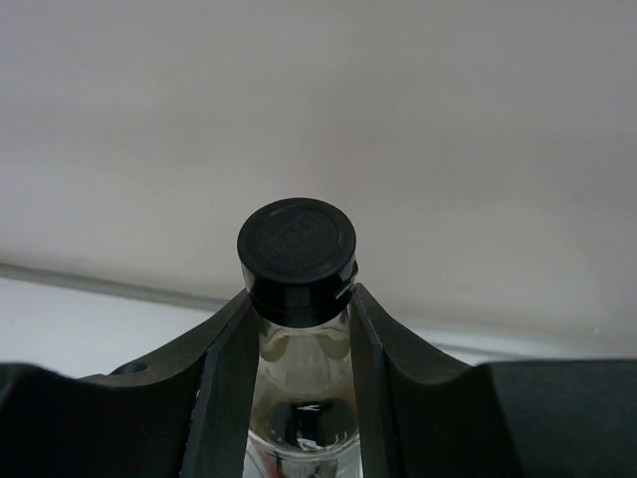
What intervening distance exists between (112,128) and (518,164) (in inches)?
13.94

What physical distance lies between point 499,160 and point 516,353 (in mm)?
291

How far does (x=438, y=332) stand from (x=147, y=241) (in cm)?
38.6

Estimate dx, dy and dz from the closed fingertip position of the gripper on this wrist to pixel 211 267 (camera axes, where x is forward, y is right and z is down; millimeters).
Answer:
(349, -133, 13)

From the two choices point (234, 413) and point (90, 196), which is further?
point (90, 196)

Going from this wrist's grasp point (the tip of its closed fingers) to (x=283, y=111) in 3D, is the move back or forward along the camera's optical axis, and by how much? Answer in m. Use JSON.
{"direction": "forward", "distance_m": 0.164}

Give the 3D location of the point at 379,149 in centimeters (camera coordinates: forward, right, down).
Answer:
(32.4, 4.9, -7.6)

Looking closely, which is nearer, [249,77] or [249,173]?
[249,77]

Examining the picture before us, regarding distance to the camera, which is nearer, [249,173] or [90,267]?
[249,173]

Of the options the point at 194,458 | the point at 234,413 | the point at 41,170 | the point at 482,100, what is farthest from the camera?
the point at 41,170

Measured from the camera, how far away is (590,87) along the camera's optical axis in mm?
257

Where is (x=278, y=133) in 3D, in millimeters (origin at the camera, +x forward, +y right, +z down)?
(331, -36, -91)

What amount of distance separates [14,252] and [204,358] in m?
0.644

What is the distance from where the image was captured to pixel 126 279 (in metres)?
0.561

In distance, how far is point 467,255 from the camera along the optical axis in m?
0.398

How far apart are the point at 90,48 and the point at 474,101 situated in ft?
0.964

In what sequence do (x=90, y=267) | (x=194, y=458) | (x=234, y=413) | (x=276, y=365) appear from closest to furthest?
(x=194, y=458), (x=234, y=413), (x=276, y=365), (x=90, y=267)

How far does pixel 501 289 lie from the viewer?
0.430 metres

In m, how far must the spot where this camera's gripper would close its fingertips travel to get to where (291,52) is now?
0.200

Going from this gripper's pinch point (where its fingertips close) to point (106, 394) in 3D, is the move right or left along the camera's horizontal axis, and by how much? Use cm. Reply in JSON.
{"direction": "left", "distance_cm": 1.9}

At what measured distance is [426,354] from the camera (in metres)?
0.081

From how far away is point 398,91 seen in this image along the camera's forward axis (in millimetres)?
284

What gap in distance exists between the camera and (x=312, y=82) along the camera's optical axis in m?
0.291

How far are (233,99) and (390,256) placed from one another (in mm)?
222

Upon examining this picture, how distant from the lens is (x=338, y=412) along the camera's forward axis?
14.9cm

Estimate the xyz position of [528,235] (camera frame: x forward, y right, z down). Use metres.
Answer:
(0.364, 0.193, -0.006)

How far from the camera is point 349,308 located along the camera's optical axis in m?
0.123
